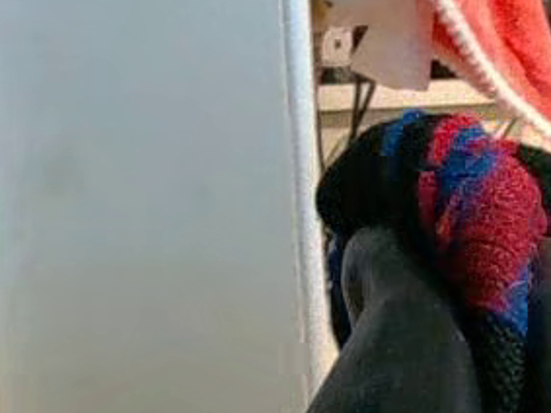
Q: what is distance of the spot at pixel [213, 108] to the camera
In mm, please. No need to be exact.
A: 322mm
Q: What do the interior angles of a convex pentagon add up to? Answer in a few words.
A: 540 degrees
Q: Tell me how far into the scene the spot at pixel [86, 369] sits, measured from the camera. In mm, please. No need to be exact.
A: 328mm
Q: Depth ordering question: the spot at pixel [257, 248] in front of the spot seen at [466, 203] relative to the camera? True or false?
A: False
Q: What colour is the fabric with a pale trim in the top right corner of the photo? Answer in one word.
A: Red
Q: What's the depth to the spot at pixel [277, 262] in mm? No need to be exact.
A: 331mm
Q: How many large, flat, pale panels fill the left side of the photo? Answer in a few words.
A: Just one
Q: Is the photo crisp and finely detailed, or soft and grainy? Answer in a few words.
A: Soft and grainy
